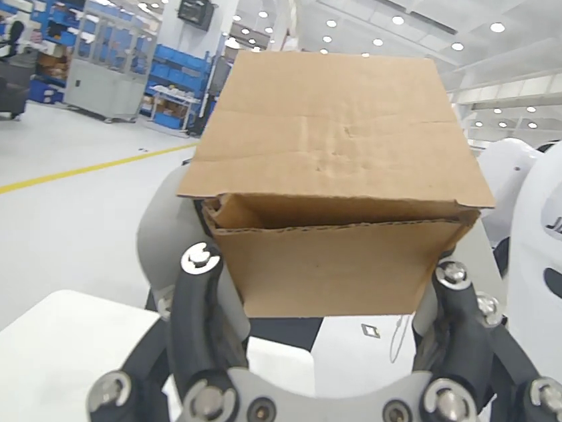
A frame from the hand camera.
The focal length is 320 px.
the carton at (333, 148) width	3 inches
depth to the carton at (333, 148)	4 inches
